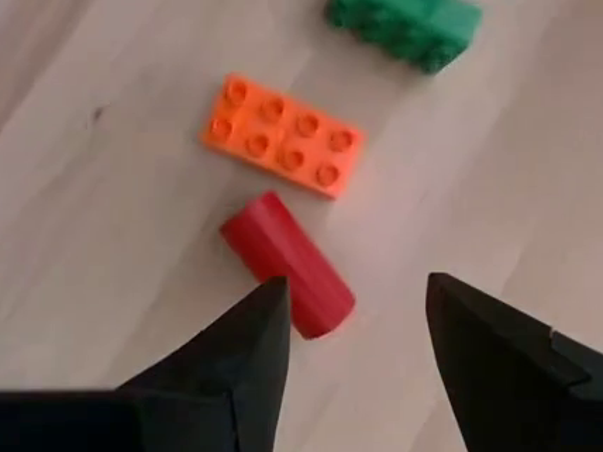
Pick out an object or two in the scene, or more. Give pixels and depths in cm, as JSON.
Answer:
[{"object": "green brick", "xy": [405, 17], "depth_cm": 19.0}, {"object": "short red cylinder block", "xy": [283, 265], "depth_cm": 18.7}, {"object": "orange studded brick", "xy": [283, 133], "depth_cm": 19.4}]

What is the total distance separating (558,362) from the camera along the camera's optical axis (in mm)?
64

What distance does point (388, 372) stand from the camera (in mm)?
217

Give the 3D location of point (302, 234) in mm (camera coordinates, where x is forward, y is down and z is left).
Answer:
(192, 3, 0)

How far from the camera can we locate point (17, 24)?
20.0 centimetres

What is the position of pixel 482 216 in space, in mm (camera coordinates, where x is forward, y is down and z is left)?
(225, -5, -90)

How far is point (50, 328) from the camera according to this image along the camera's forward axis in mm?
199

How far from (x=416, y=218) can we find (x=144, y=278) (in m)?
0.129

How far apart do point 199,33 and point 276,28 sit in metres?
0.036

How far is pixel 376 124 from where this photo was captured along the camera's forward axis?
0.219m

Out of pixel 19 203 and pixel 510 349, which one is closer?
pixel 510 349

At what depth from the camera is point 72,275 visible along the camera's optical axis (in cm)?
20.1

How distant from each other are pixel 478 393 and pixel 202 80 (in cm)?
17.8

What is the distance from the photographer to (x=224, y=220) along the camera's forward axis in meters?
0.209

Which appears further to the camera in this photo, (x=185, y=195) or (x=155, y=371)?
(x=185, y=195)

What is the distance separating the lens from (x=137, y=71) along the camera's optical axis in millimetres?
206

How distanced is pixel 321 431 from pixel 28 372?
0.432 feet

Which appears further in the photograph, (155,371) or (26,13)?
(26,13)
